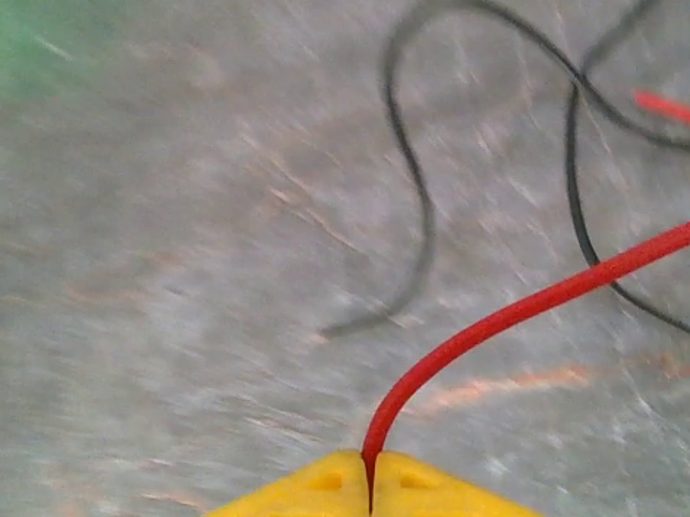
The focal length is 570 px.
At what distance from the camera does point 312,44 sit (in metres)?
0.236

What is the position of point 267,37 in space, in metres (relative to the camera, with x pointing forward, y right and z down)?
(0.247, -0.033, -0.095)

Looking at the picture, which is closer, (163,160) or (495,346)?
(495,346)

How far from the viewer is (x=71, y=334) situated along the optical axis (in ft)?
0.922

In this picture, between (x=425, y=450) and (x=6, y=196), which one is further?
(x=6, y=196)

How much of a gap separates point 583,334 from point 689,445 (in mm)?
42

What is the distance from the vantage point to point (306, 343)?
0.220 meters

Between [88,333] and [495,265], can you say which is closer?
[495,265]

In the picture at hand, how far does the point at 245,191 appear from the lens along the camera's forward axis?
24.3 centimetres

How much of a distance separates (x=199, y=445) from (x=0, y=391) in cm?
13.3

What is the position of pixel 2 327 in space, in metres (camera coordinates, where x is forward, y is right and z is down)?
(0.306, -0.179, 0.036)

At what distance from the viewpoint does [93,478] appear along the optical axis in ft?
0.865

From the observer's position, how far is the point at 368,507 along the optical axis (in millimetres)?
72

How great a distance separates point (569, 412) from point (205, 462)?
14.5cm

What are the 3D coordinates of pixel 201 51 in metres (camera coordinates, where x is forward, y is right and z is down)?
(0.264, -0.065, -0.094)

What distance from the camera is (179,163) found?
262mm

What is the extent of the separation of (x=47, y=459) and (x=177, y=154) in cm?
15.9

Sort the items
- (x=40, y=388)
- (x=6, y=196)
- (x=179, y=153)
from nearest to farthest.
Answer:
(x=179, y=153) < (x=40, y=388) < (x=6, y=196)

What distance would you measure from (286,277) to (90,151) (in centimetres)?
13.5

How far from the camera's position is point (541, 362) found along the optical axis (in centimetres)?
18.0

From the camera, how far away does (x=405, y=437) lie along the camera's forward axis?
19.8 cm

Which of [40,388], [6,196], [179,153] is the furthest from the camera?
[6,196]

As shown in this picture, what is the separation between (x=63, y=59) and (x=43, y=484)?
21.5cm
